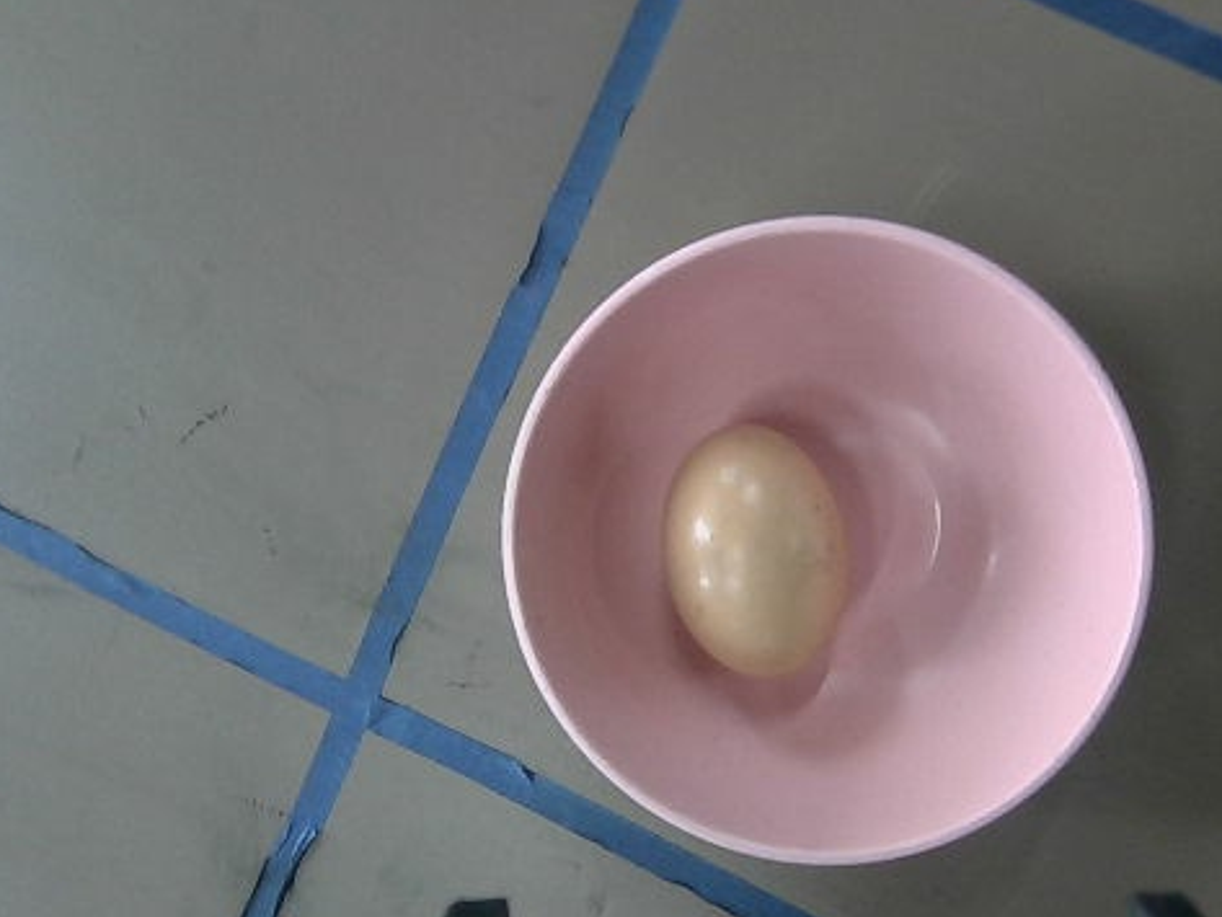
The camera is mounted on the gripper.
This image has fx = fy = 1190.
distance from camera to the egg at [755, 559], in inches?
Its depth is about 10.6 inches.
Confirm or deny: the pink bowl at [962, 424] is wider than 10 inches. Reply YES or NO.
NO
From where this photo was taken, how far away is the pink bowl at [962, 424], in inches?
About 11.1 inches.
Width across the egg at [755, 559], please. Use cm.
Roughly 4.2 centimetres.
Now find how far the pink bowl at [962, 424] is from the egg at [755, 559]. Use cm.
The distance is about 6.0 centimetres.
